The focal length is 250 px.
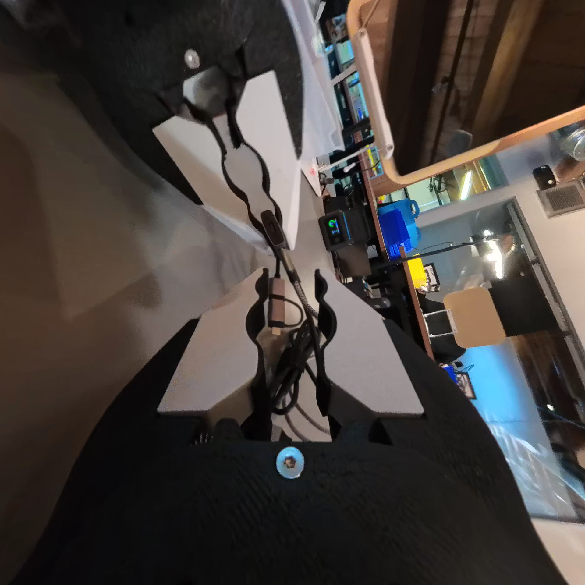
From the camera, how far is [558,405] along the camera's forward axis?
281.6 cm

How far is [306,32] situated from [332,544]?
521 millimetres

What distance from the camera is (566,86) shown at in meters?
0.450

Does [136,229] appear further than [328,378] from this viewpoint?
Yes

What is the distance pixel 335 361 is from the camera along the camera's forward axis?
78mm

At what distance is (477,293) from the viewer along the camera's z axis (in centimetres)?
146.3

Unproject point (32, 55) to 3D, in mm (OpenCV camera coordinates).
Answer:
(-123, -112, 116)

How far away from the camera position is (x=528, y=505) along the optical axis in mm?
2721

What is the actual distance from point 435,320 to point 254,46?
179.4 cm

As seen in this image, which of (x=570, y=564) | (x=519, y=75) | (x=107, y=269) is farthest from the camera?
(x=570, y=564)

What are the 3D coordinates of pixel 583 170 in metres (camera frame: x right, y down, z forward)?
(3.426, -1.435, 2.894)

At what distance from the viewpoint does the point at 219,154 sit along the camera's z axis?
0.130 meters

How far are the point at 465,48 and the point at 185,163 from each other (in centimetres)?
60.6

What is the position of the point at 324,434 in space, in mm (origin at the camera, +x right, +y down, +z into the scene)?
(40, 176, 306)

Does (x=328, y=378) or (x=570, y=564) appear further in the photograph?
(x=570, y=564)

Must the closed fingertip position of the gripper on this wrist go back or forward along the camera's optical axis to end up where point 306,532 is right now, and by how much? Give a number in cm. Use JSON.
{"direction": "back", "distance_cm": 11.2}

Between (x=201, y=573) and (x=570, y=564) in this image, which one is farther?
(x=570, y=564)

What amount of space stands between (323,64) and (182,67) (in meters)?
0.382

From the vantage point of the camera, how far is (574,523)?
248.0cm

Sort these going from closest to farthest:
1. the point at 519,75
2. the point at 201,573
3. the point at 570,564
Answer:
1. the point at 201,573
2. the point at 519,75
3. the point at 570,564

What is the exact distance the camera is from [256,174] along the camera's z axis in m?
0.305

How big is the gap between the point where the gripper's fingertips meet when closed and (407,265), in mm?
1719

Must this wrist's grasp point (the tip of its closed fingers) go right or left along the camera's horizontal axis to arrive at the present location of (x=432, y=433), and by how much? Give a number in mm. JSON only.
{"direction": "right", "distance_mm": 34}

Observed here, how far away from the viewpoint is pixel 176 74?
0.343 ft

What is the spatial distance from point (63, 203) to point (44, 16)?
9.6cm

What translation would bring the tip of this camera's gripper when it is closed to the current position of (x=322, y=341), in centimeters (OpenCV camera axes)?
(4.5, 8.5, 20.7)

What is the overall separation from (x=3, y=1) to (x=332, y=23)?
2408mm
